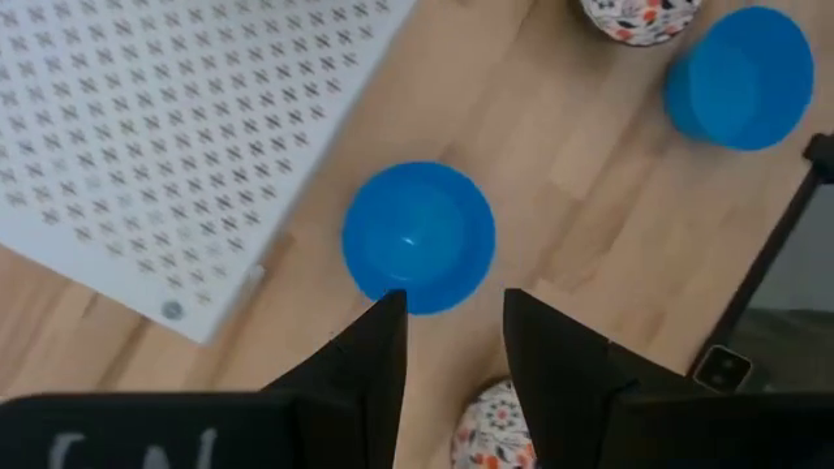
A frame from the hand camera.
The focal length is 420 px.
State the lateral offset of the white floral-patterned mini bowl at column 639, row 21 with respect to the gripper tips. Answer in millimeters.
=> 179 mm right
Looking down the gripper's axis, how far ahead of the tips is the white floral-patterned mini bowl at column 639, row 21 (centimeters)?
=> around 31.1 cm
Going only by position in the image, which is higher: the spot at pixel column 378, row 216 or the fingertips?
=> the spot at pixel column 378, row 216
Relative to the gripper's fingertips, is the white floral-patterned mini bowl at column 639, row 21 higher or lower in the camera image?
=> higher
